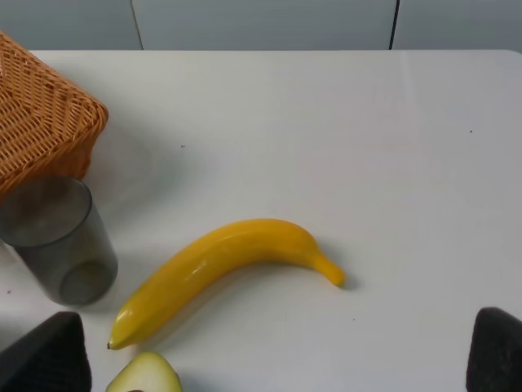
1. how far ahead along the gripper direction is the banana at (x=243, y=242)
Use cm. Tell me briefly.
Approximately 27.8 centimeters.
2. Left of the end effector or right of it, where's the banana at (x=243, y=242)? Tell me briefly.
The answer is left.
